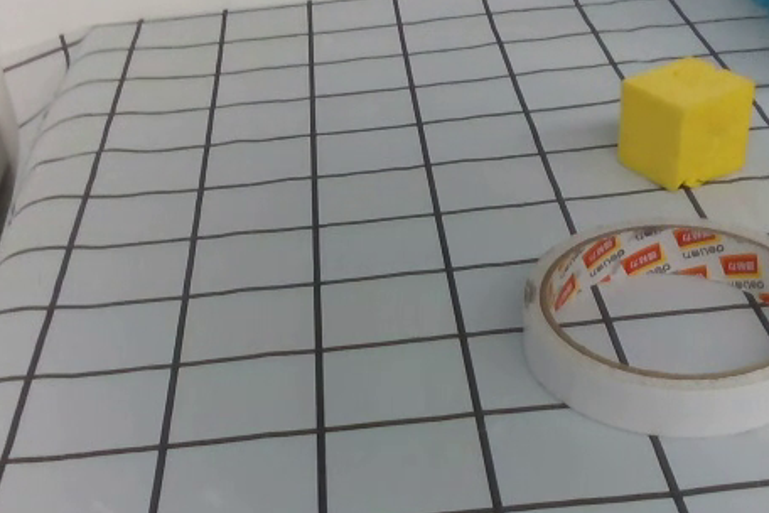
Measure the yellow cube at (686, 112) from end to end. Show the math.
Physical span ~ 5.2 cm
Endpoints: (682, 185), (689, 58)
Apparent span = sqrt((689 - 682)**2 + (185 - 58)**2) = 127 px
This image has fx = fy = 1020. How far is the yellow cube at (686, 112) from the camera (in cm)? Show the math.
Depth = focal length * physical span / apparent span = 1020 * 5.2 / 127 = 41.8 cm
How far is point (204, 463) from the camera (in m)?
0.309
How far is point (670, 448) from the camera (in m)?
0.299
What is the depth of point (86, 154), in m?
0.479
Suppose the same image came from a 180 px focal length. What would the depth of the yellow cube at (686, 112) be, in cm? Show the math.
Depth = focal length * physical span / apparent span = 180 * 5.2 / 127 = 7.4 cm
